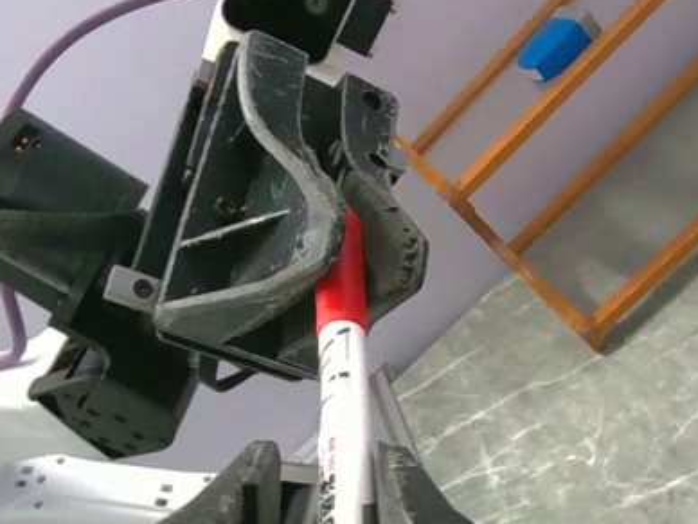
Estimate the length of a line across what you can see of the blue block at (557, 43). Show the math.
Actual size ≈ 5.3 cm
Endpoints: (530, 71), (587, 14)
Size in the image = √((587 − 530)² + (71 − 14)²) = 81 px
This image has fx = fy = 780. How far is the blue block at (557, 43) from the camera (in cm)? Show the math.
Depth = focal length × actual size ÷ size in the image = 780 × 5.3 ÷ 81 = 51.0 cm
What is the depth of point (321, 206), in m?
0.17
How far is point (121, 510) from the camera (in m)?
0.50
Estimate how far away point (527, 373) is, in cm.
63.2
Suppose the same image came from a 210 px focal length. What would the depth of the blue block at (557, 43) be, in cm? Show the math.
Depth = focal length × actual size ÷ size in the image = 210 × 5.3 ÷ 81 = 13.7 cm
